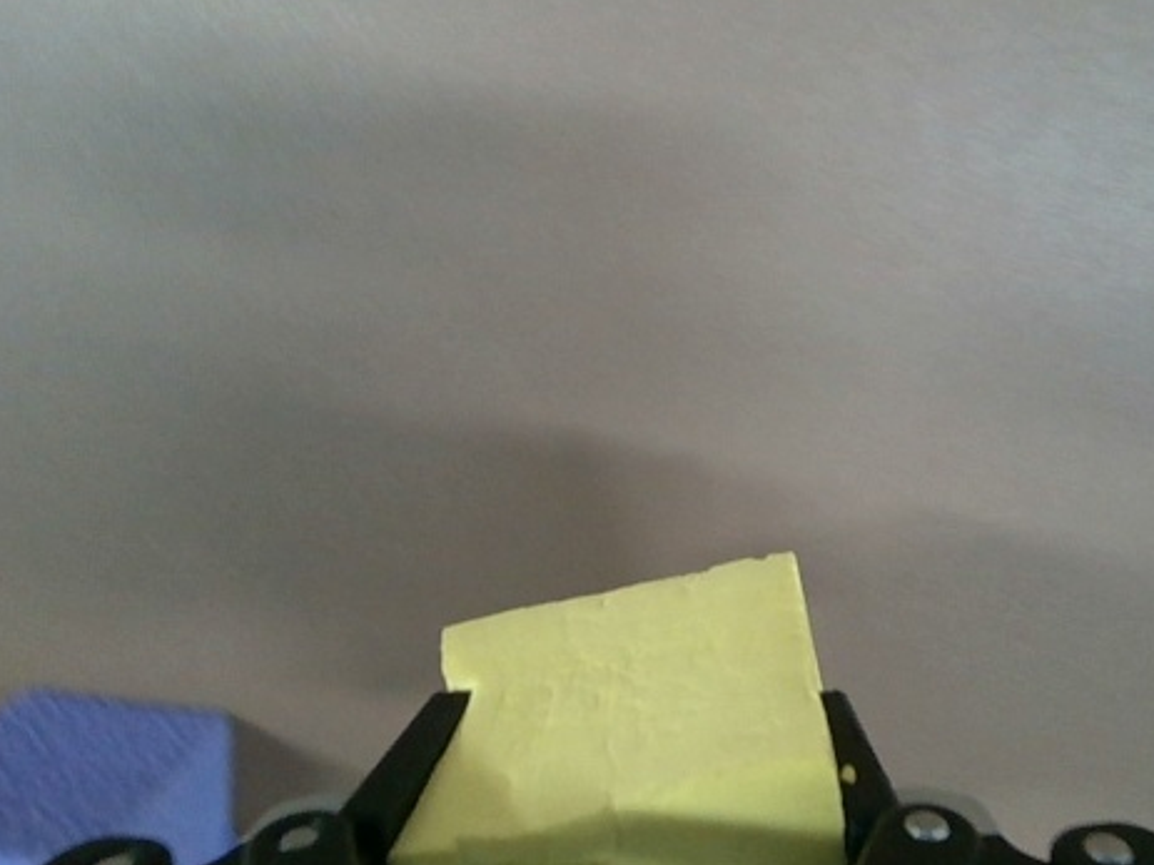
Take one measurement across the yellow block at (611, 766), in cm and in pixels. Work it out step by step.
Physical span ~ 5.4 cm
Edges: (438, 773), (834, 758)
Span in pixels = sqrt((834 - 438)**2 + (773 - 758)**2) = 396 px
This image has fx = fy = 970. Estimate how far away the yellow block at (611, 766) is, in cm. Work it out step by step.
Distance = focal length * physical span / span in pixels = 970 * 5.4 / 396 = 13.2 cm
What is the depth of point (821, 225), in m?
0.228
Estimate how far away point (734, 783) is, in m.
0.123
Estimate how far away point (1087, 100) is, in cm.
21.9
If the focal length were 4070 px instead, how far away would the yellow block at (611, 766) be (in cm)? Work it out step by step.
Distance = focal length * physical span / span in pixels = 4070 * 5.4 / 396 = 55.5 cm
